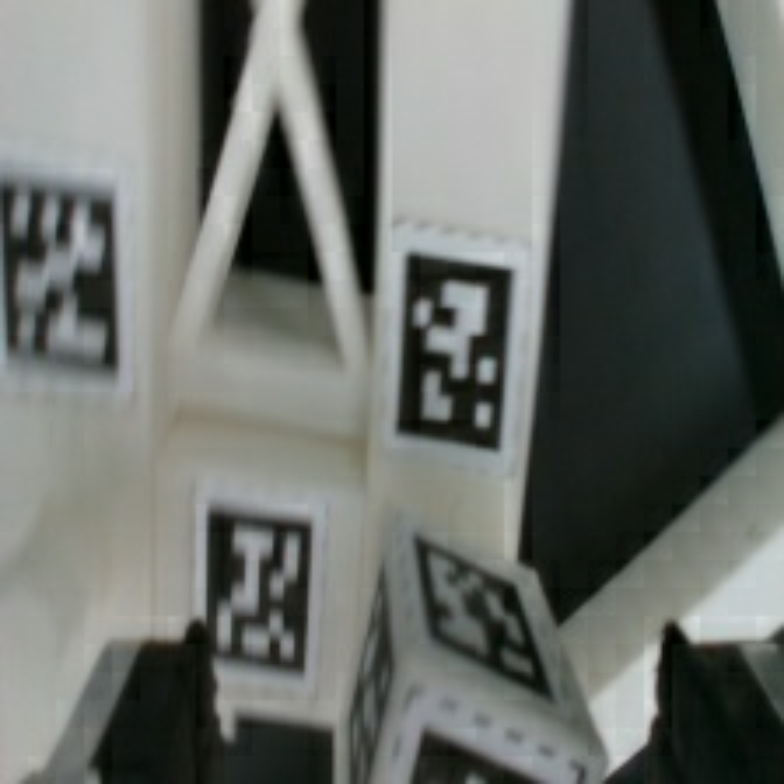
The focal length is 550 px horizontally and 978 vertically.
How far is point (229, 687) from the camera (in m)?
0.111
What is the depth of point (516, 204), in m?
0.098
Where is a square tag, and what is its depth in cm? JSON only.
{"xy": [460, 313], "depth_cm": 10.1}
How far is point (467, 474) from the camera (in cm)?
10.6
